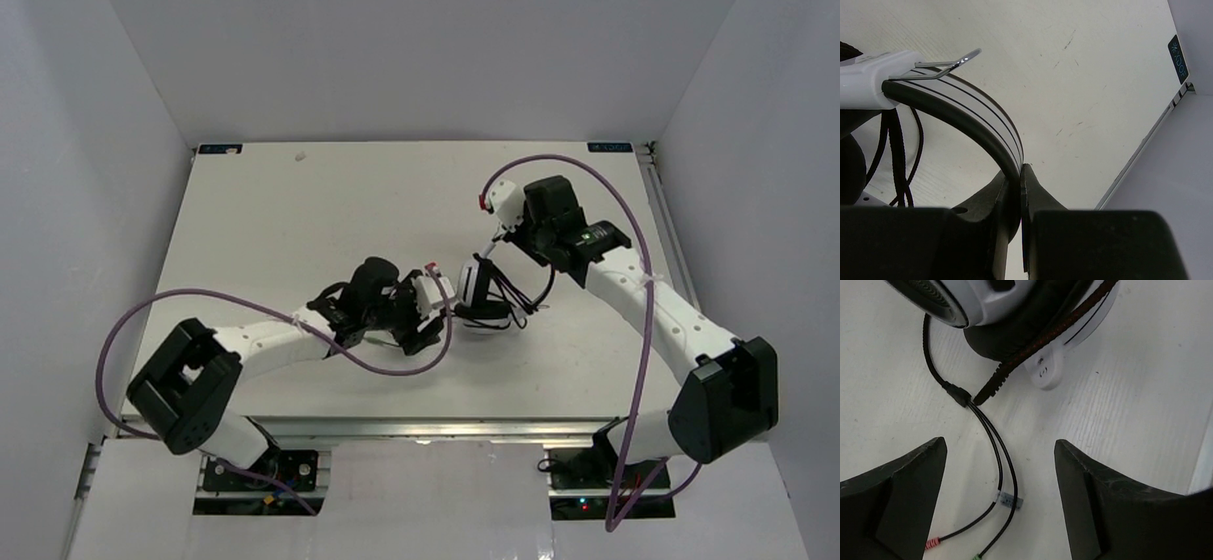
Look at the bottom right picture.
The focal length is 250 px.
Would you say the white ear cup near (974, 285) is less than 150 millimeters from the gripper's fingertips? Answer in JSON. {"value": true}
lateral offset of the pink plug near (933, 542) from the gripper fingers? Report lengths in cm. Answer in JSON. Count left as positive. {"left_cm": 5.6}
